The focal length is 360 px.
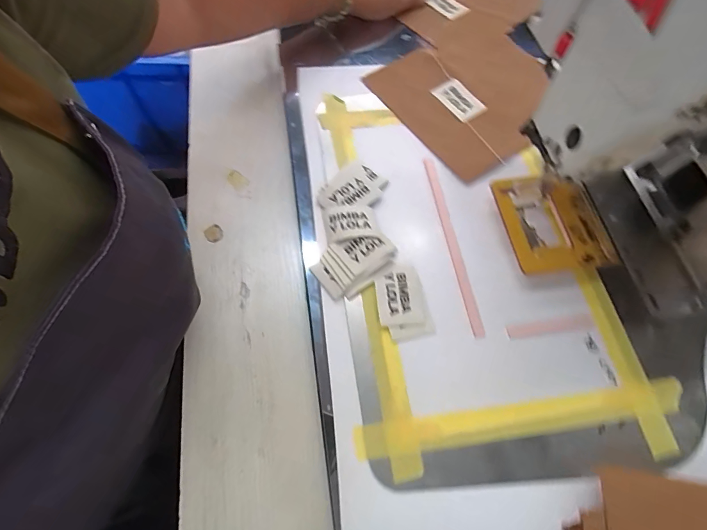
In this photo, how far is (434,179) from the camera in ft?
1.258

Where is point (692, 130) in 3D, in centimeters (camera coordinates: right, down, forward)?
(22.1, -8.8, 23.2)

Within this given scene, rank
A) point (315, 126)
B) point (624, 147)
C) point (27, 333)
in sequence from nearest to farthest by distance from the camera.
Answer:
point (27, 333) → point (624, 147) → point (315, 126)

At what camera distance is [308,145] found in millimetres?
392

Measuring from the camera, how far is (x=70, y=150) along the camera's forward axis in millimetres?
200

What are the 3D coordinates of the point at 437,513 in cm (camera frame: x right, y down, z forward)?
(6.1, 18.2, 26.1)

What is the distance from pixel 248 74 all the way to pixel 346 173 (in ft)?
0.754

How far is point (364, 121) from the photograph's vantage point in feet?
1.363

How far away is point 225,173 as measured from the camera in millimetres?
399

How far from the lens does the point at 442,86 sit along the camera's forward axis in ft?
1.445

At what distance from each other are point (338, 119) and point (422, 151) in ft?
0.344

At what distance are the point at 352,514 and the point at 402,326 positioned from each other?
0.476ft

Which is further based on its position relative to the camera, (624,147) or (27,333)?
(624,147)

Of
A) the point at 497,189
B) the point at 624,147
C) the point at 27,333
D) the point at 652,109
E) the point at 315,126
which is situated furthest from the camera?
the point at 315,126

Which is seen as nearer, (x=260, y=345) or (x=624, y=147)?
(x=624, y=147)

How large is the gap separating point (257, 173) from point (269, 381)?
0.223 meters

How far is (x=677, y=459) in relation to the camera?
11.33 inches

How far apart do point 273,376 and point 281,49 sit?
423mm

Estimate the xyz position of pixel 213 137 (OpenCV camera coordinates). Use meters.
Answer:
(-0.164, -0.149, 0.419)

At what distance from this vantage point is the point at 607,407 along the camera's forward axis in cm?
29.5

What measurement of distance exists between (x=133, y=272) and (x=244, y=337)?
121mm

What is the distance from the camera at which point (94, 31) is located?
0.810ft

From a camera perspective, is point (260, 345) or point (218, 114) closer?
point (260, 345)
